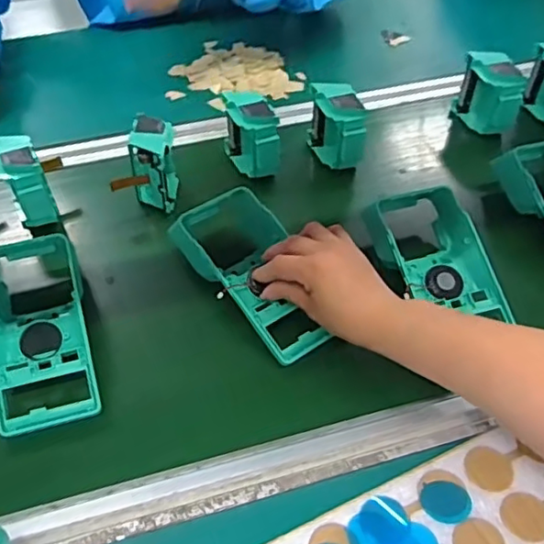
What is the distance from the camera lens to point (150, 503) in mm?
402

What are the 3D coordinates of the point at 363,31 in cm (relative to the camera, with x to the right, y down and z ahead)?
(17.0, -44.2, 114.6)

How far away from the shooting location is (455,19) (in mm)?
1125

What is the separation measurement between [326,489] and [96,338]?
10.05 inches

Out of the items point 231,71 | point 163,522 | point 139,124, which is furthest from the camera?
point 231,71

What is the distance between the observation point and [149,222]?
63.1 cm

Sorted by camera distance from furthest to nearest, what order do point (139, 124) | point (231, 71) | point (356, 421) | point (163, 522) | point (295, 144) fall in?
point (231, 71) → point (295, 144) → point (139, 124) → point (356, 421) → point (163, 522)

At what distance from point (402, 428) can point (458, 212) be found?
0.754 feet

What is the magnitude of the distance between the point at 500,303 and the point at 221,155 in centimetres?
36.0

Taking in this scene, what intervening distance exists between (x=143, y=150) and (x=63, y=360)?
229mm

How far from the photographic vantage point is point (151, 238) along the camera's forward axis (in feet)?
2.013

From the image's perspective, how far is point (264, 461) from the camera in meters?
0.425

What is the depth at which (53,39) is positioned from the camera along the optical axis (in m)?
0.945

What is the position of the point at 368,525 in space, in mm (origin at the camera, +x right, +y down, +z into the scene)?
(67, 176, 380)

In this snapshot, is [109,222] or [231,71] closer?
[109,222]

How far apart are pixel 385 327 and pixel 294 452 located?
0.389 feet

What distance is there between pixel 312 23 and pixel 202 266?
2.054 ft

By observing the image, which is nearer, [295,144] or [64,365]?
[64,365]

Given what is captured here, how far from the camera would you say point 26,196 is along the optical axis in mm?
588

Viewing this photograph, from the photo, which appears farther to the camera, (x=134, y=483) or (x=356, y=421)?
(x=356, y=421)

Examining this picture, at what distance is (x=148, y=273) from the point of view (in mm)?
580

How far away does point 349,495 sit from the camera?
40.0cm

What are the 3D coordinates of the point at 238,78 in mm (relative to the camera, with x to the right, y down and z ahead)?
(-46, -255, 812)
